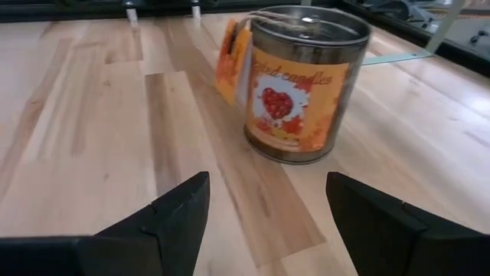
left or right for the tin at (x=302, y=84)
For the tin at (x=302, y=84), it's right.
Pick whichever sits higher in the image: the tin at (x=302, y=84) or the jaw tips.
In the image, the tin at (x=302, y=84) appears higher than the jaw tips.
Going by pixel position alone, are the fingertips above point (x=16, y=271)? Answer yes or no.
Yes.
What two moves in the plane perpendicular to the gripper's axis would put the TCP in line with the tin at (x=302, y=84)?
The gripper should go 1.9 cm right and 3.5 cm up.
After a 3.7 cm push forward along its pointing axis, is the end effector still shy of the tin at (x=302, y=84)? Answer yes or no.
Yes.
